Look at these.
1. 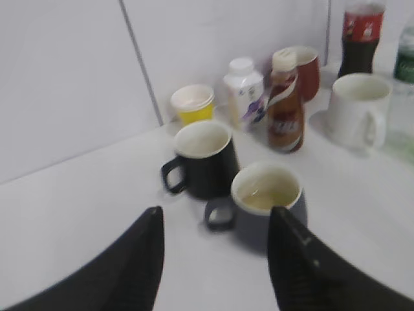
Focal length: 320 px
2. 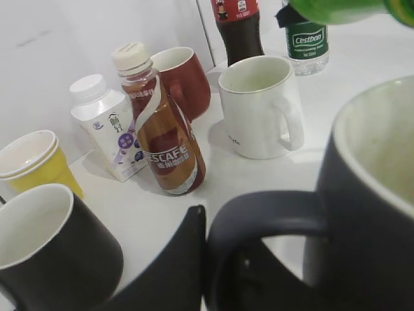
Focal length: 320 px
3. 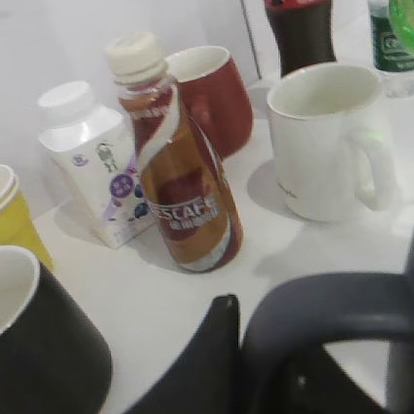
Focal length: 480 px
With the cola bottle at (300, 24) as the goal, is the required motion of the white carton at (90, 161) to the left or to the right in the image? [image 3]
Right

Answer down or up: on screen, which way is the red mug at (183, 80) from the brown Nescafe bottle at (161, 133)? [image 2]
Up

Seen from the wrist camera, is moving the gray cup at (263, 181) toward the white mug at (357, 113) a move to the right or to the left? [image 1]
Right

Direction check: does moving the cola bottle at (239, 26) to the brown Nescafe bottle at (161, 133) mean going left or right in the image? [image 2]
Left

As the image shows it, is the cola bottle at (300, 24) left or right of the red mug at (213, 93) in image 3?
Right

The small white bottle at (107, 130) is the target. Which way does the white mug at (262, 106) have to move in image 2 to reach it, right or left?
Left

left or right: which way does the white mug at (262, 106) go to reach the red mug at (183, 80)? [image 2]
Left

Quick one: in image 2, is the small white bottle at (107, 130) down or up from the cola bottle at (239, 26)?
Down

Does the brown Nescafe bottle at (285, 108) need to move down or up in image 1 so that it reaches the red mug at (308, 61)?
Up

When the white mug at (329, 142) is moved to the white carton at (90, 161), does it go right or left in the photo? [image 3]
Left

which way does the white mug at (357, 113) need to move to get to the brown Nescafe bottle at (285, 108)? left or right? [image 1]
Left

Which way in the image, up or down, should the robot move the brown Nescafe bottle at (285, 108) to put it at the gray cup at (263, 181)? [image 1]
Down

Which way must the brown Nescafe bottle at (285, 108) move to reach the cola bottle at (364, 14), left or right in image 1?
Right

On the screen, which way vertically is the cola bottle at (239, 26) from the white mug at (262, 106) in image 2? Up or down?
Up

